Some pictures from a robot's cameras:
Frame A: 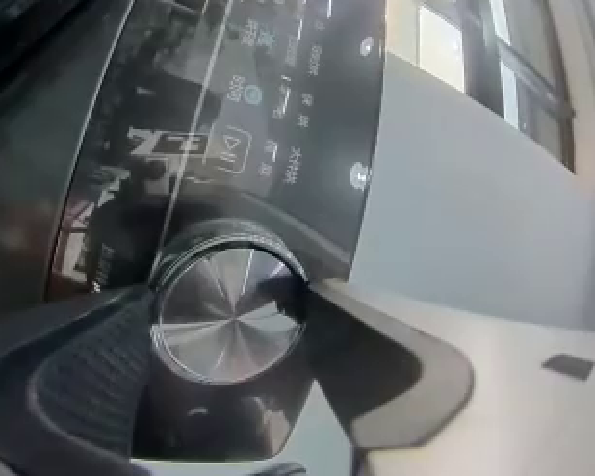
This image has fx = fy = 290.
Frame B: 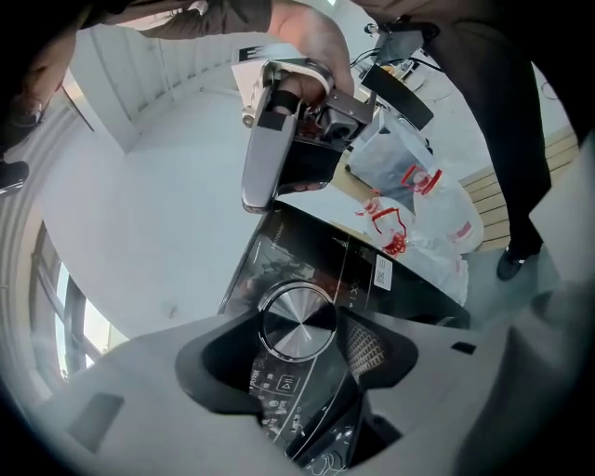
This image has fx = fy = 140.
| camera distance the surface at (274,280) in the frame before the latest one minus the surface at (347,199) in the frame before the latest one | -2.7 centimetres |
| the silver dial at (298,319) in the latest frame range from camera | 10.1 centimetres |
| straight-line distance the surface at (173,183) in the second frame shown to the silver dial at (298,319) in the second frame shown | 120.0 centimetres |
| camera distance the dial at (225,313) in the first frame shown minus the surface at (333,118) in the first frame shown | -2.2 centimetres |
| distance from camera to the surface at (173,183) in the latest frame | 76.6 centimetres |
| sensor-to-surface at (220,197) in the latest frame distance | 86.3 centimetres |
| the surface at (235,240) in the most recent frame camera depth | 84.0 centimetres |
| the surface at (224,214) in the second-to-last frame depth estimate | 10.8 centimetres |
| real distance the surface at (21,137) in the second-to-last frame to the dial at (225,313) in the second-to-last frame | 10.0 centimetres |
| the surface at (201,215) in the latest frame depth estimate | 79.9 centimetres |
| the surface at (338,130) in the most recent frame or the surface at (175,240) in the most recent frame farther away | the surface at (175,240) in the most recent frame |
